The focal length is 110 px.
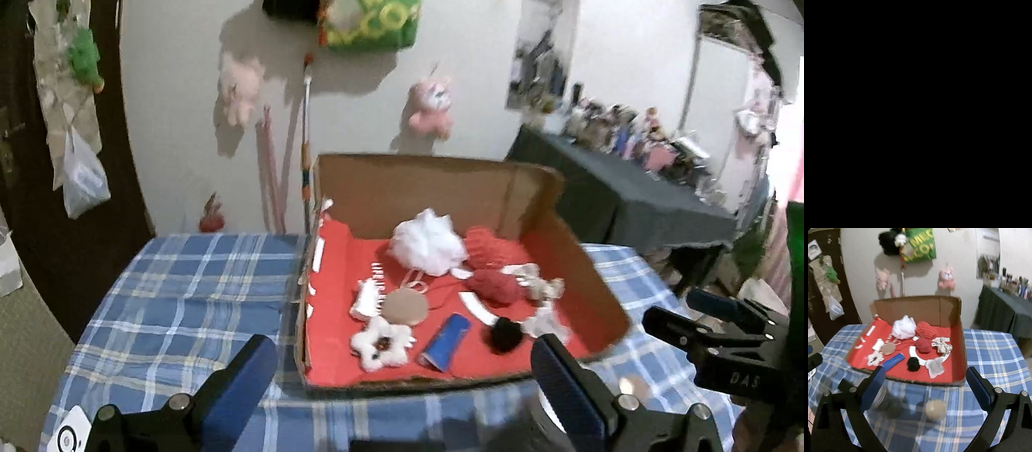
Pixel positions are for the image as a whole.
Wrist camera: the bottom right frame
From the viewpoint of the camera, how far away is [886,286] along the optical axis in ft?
3.672

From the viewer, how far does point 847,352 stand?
390 millimetres

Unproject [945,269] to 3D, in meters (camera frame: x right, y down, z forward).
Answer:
(0.262, -0.730, 0.908)

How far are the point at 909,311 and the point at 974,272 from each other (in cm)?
98.5

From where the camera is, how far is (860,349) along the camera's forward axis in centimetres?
35.1

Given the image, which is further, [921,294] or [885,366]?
[921,294]

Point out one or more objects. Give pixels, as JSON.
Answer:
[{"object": "jar", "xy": [882, 397]}, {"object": "dark-draped side table", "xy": [1029, 314]}]

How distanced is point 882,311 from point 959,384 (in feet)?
1.336

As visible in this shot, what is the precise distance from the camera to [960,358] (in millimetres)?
275

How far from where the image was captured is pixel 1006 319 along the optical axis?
54.4cm

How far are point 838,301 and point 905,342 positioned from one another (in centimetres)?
138.2

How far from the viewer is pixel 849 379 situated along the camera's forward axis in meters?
0.287

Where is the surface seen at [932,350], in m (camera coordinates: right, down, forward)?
(0.039, 0.037, 0.348)

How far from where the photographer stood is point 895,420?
0.196m

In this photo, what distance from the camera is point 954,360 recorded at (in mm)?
305

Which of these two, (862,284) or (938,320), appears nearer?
(938,320)

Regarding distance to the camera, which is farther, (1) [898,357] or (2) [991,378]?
(1) [898,357]

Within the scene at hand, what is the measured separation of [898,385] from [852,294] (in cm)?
169.0
